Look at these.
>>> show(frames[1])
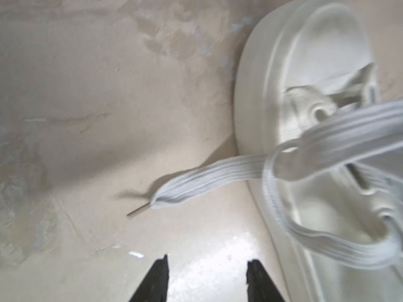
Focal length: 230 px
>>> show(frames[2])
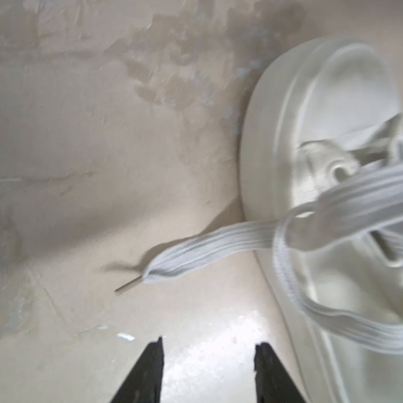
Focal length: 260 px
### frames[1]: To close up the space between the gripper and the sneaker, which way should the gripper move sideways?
right

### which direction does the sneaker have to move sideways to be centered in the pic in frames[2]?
left

